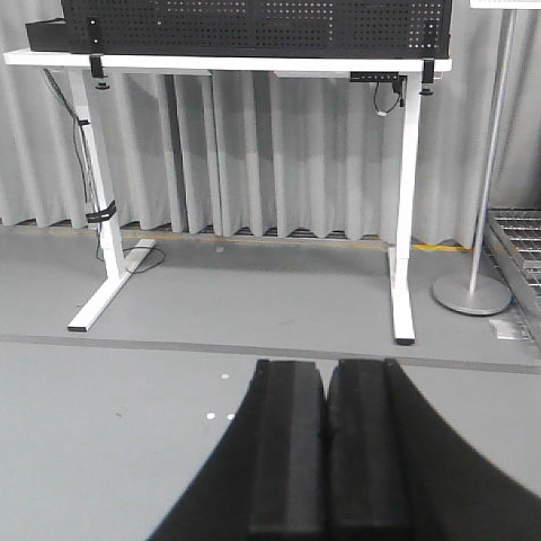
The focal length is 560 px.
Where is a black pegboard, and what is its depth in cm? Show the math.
Position in the image: (335, 28)
Endpoints: (69, 29), (449, 29)
Apparent size = 449 - 69 = 380 px
Real size: about 98.2 cm
Depth = focal length * real size / apparent size = 560 * 98.2 / 380 = 144.7 cm
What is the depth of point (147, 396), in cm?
152.4
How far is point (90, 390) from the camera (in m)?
1.55
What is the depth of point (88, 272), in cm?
216.7
